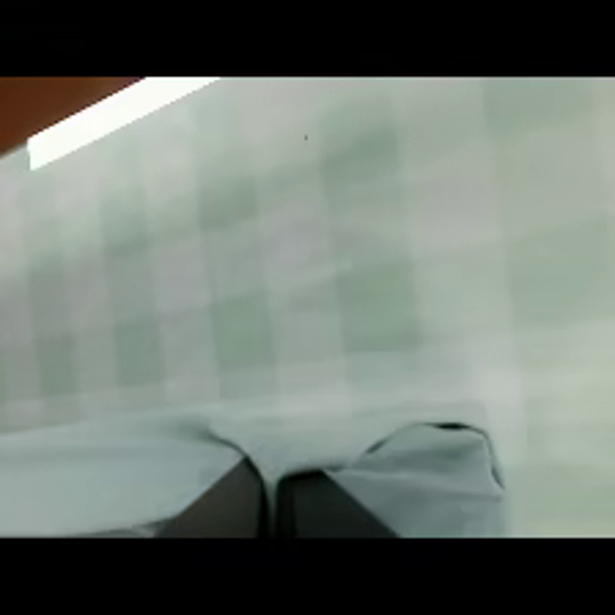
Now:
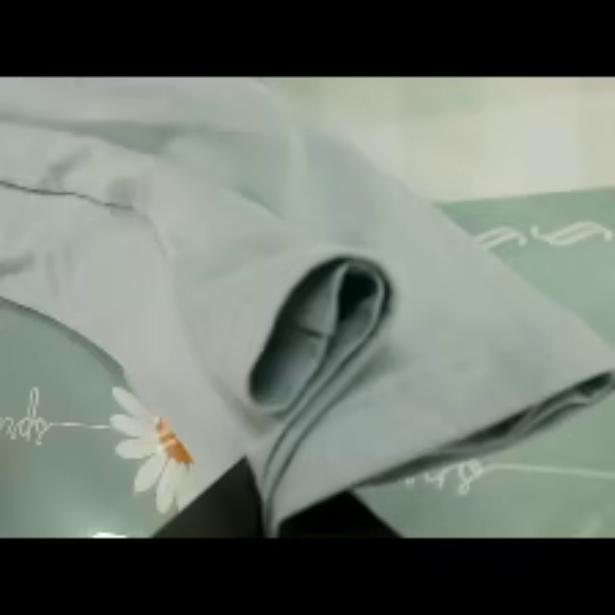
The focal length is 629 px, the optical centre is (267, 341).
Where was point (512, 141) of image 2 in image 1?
out of view
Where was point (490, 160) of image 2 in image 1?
out of view
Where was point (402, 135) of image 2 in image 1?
out of view
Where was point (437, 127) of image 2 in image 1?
out of view
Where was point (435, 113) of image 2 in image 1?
out of view
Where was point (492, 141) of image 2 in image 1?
out of view
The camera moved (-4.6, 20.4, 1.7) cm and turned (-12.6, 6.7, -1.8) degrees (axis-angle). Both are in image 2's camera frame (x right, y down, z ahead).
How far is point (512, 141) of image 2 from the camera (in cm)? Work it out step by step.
In image 1: out of view, so can't triangulate
Depth by eye ≈ 29.0 cm
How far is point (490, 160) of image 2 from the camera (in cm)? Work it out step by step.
In image 1: out of view, so can't triangulate
Depth by eye ≈ 29.6 cm
